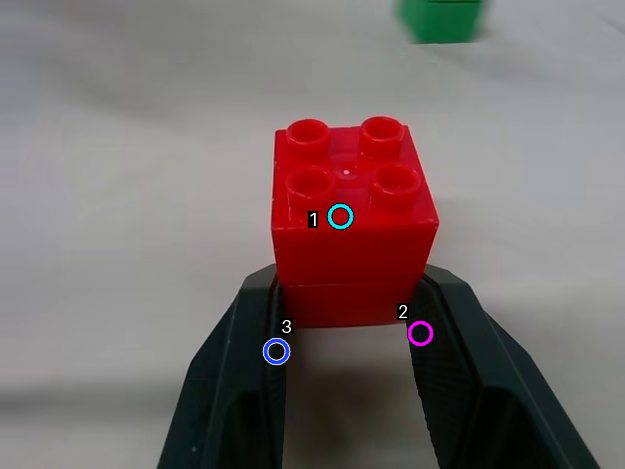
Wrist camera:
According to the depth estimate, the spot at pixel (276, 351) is 7 cm from the camera.
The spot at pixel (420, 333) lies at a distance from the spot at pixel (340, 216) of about 3 cm.
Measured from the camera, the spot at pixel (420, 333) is 8 cm away.
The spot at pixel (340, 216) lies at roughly 7 cm from the camera.
